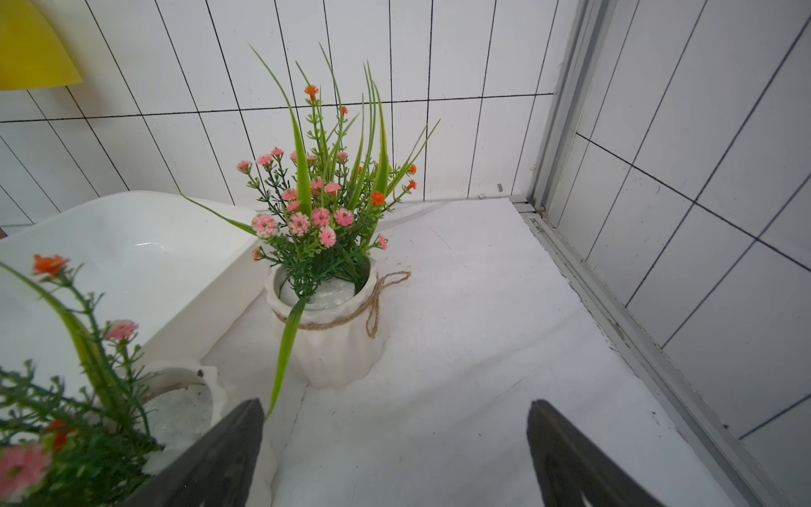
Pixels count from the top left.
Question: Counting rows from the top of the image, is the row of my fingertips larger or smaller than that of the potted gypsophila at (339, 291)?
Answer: Larger

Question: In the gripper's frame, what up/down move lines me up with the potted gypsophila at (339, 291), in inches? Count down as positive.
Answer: 1.1

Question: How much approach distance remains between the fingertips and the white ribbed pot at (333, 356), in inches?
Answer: 3.5

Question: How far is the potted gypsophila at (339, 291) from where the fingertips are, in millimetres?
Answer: 121

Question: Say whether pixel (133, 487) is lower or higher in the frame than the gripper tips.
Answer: Lower

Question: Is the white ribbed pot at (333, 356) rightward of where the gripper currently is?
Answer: No

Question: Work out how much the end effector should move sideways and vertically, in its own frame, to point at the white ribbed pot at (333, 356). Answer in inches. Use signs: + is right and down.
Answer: [-1.8, 2.6]

